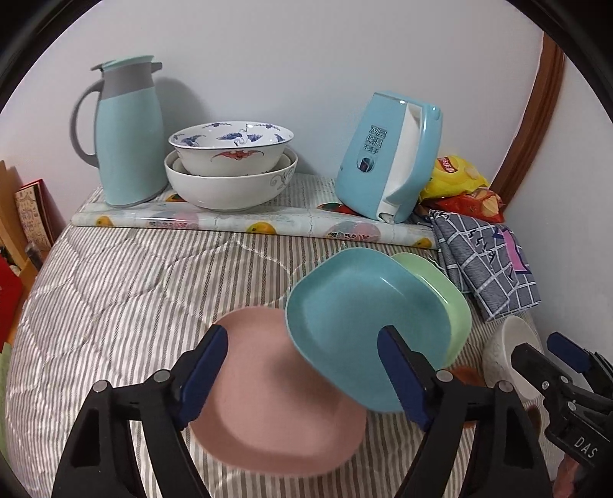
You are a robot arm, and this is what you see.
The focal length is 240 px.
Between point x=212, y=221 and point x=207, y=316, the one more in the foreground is point x=207, y=316.
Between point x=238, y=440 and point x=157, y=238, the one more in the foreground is point x=238, y=440.
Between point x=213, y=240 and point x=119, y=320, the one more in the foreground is point x=119, y=320.
